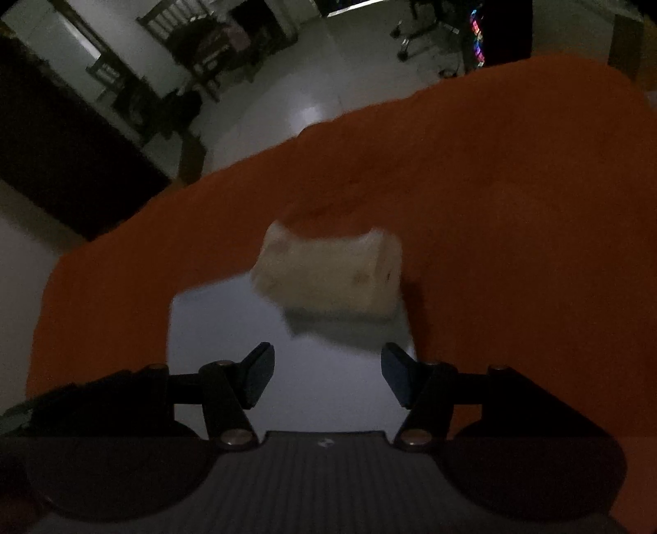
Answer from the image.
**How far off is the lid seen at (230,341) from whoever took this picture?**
15.3 in

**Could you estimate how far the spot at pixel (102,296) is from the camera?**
25.1 in

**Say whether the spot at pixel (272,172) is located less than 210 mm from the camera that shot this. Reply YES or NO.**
NO

